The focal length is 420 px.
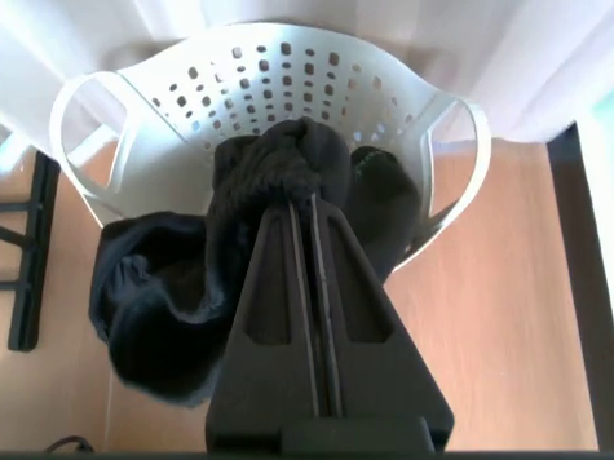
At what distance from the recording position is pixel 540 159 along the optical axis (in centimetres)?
84.1

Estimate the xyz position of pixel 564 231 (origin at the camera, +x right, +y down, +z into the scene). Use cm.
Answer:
(46.6, 0.4, 79.9)

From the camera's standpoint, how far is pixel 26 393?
0.735 metres

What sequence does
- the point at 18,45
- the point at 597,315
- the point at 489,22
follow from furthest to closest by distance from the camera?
1. the point at 597,315
2. the point at 18,45
3. the point at 489,22

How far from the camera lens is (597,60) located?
59.0cm

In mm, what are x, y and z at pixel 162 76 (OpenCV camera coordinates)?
(-196, -209, 557)

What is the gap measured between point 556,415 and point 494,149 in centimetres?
48.3

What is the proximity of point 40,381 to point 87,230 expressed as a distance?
0.298m

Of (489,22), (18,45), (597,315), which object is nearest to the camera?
(489,22)

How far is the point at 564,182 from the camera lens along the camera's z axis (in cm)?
79.6

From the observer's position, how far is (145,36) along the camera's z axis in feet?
1.921

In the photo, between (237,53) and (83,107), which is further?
(83,107)

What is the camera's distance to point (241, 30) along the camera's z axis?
557 millimetres

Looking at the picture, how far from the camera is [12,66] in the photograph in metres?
0.623

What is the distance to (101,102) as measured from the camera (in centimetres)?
70.5

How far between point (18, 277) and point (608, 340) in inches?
41.38

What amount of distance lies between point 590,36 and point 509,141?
1.020 ft

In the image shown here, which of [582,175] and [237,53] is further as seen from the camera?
[582,175]

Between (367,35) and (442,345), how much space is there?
522mm

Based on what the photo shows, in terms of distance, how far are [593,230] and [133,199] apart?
728 millimetres

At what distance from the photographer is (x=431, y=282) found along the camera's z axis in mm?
784

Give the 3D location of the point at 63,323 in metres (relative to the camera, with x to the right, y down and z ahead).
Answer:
(-0.466, 0.181, 0.769)

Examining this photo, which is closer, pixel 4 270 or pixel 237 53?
pixel 237 53
